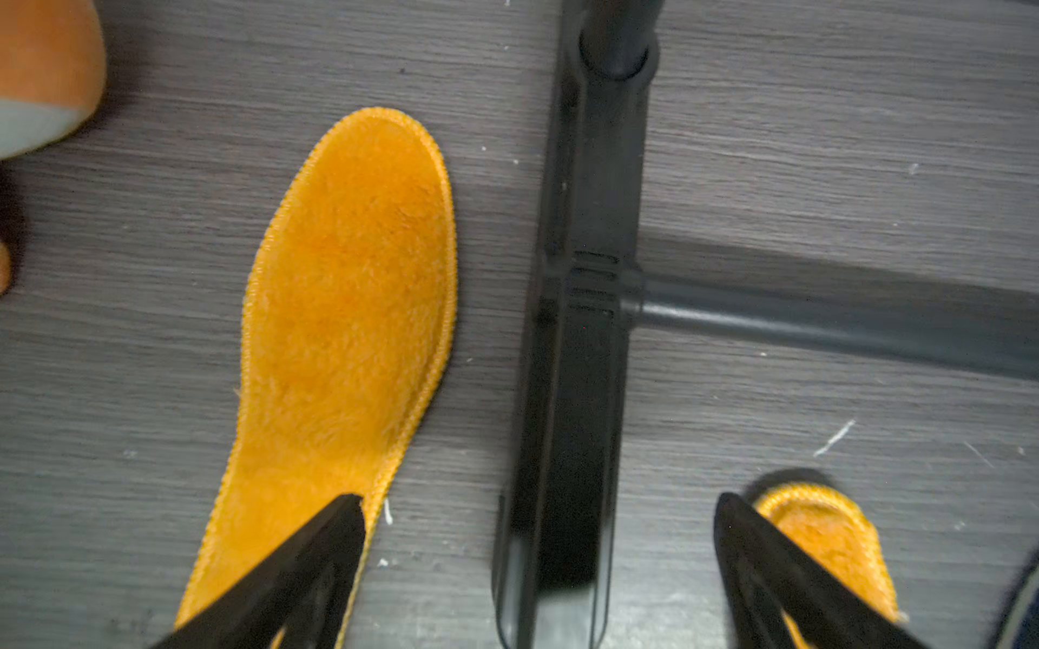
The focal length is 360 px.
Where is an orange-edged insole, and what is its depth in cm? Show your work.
Location: (352, 293)
Endpoints: (241, 358), (430, 398)
Span in pixels = √((430 − 241)² + (398 − 358)²) = 193 px
Physical span ≈ 7.2 cm
Distance = focal length × physical span ÷ span in pixels = 360 × 7.2 ÷ 193 = 13.4 cm
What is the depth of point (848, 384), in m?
0.149
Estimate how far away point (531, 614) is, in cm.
10.3
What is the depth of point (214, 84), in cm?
15.3
